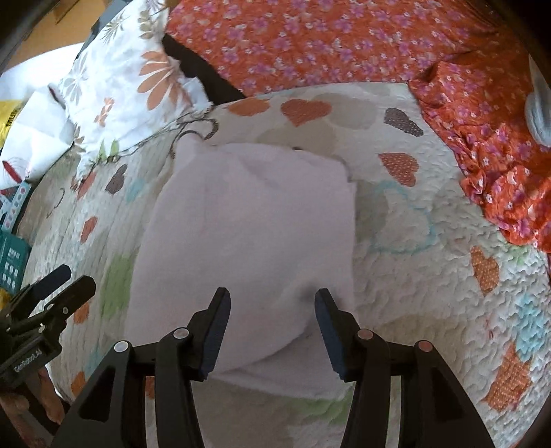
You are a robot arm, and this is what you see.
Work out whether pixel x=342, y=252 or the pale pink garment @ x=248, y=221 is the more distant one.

The pale pink garment @ x=248, y=221.

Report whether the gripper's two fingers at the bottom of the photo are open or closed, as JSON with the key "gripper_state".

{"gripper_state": "open"}

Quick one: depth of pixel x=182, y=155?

About 22.6 cm.

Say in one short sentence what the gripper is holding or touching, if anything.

The gripper doesn't appear to be holding anything; its black fingers are open over the cloth.

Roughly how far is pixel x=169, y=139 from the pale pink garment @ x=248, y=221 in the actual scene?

About 31.3 cm.

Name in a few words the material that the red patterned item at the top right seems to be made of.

Thin printed fabric

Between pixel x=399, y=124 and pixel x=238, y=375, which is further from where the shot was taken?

Pixel x=399, y=124.

